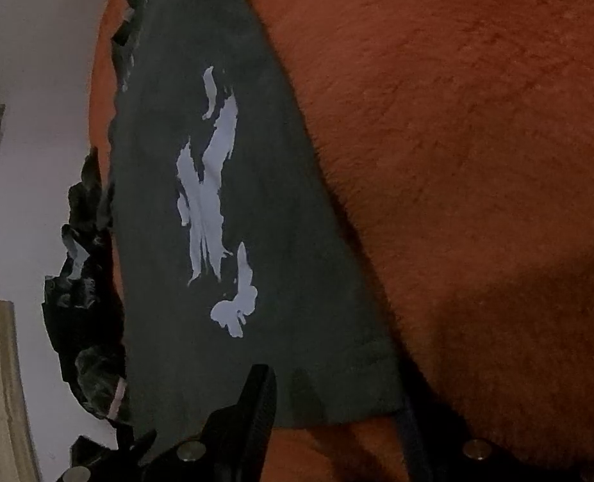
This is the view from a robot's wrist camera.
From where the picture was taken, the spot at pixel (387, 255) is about 12.8cm away.
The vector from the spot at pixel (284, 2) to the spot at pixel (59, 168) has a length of 137.1cm.
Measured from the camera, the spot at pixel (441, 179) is 10.8cm away.
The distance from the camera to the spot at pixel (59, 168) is 123.5cm.
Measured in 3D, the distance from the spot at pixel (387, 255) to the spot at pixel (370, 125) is 4.5cm.
